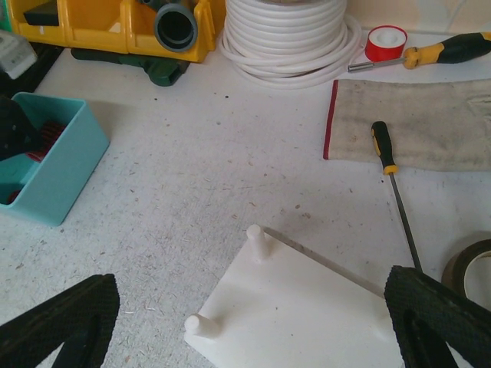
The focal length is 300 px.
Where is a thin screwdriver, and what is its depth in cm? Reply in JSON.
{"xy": [380, 136], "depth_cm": 31.8}
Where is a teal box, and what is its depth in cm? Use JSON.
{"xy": [51, 184], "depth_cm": 31.6}
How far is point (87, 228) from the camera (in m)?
0.338
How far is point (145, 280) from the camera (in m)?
0.299
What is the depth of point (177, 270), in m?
0.300
